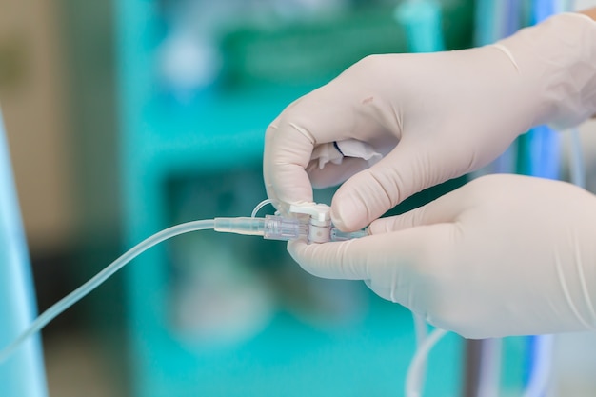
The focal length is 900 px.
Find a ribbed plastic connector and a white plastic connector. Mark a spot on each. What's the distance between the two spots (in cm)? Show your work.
Ribbed plastic connector: pixel (263, 227), depth ≈ 42.0 cm
White plastic connector: pixel (316, 221), depth ≈ 42.6 cm
Offset in the image plane ≈ 2.5 cm
Depth offset = 42.6 − 42.0 = 0.6 cm
Total distance = √(offset in the image plane² + depth offset²) = √(2.5² + 0.6²) = 2.6 cm
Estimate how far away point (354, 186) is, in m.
0.43
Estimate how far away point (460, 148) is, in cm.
45.0
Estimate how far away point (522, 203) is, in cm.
39.5
